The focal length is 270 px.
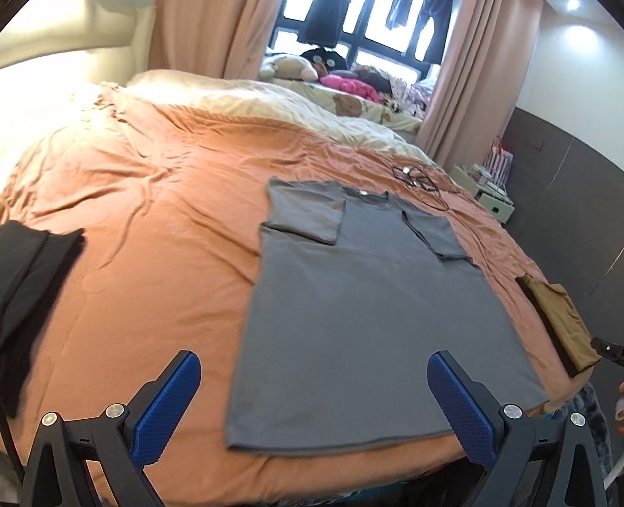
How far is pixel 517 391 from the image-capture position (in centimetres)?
32.0

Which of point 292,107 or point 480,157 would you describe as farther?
point 480,157

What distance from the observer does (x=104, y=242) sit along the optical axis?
0.376 m

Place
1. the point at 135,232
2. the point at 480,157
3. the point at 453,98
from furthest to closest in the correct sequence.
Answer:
the point at 480,157 → the point at 453,98 → the point at 135,232

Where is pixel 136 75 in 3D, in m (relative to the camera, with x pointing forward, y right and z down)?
(0.943, -0.872, -0.915)

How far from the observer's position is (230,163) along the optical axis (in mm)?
742

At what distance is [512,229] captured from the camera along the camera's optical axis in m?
1.578

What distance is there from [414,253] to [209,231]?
436 millimetres

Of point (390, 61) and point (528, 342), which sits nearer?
point (528, 342)

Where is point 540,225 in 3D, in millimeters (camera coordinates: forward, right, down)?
(1343, 1523, -214)

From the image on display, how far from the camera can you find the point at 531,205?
4.630ft

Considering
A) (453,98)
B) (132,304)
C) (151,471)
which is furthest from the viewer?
(453,98)

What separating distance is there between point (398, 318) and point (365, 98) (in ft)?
5.374

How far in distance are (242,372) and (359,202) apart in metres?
0.558

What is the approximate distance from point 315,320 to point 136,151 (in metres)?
0.697

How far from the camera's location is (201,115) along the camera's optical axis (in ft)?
2.803

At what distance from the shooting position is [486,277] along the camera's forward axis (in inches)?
23.59

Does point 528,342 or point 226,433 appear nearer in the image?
point 226,433

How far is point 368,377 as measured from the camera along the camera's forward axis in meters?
0.308

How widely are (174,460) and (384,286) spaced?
0.408 meters

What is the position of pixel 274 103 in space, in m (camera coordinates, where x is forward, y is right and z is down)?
(0.994, -0.152, -0.619)

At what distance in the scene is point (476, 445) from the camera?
0.057 m

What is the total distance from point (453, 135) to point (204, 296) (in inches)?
71.07
